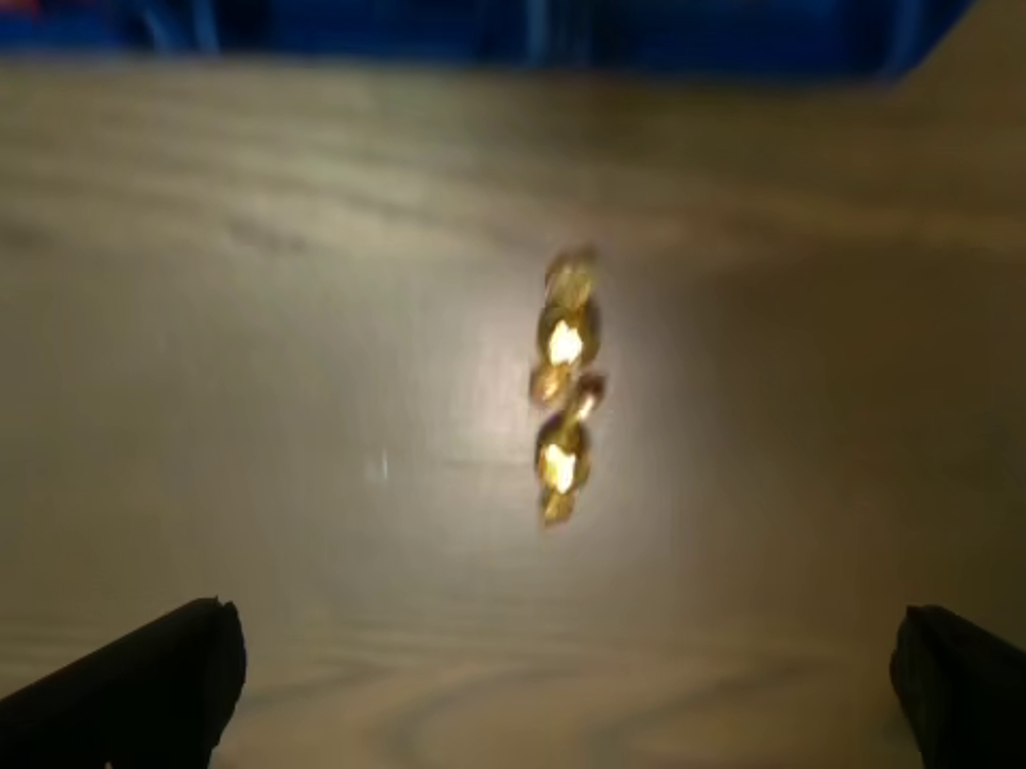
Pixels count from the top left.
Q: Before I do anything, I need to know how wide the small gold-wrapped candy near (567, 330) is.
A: About 2.2 centimeters.
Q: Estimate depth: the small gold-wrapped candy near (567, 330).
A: About 25.1 centimeters.
